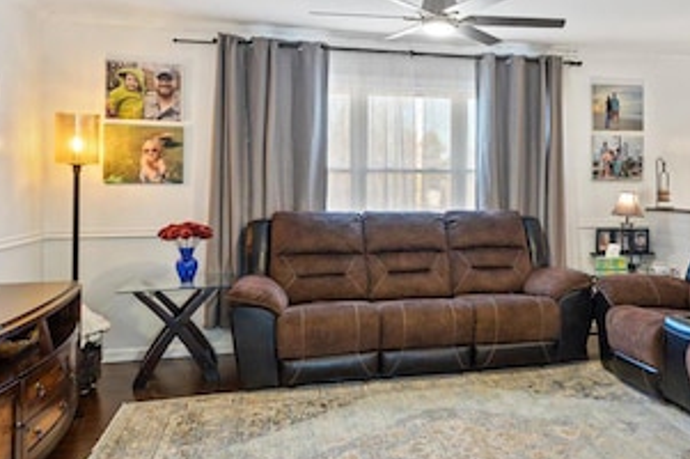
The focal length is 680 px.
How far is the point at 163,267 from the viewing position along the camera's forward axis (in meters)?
5.44

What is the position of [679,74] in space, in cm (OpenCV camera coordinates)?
(321, -148, 597)

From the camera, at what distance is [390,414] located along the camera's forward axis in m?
3.88

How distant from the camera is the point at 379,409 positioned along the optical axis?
13.0ft

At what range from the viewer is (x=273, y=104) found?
206 inches

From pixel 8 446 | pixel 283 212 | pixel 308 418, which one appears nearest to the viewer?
pixel 8 446

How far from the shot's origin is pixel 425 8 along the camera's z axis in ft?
11.4

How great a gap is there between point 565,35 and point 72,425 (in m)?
4.27

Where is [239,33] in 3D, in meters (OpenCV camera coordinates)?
(-0.77, -1.50, 5.29)

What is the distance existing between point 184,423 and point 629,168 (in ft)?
14.0

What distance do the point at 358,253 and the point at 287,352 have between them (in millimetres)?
1003

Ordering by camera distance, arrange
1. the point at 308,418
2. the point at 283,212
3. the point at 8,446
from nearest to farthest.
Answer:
the point at 8,446 < the point at 308,418 < the point at 283,212

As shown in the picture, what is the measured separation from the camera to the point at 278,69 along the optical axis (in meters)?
5.24

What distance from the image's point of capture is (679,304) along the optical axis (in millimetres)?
4199

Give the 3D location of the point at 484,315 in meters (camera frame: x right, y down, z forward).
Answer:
(0.94, 0.56, 4.47)

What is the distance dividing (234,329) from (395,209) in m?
1.75

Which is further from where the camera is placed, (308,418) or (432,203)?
(432,203)

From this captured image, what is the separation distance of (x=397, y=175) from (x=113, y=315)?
2299 mm

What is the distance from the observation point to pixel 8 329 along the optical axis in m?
3.06

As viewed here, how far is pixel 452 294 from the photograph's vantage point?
4.99 m

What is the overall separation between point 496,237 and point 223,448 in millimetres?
2536

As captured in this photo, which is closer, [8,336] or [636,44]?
[8,336]
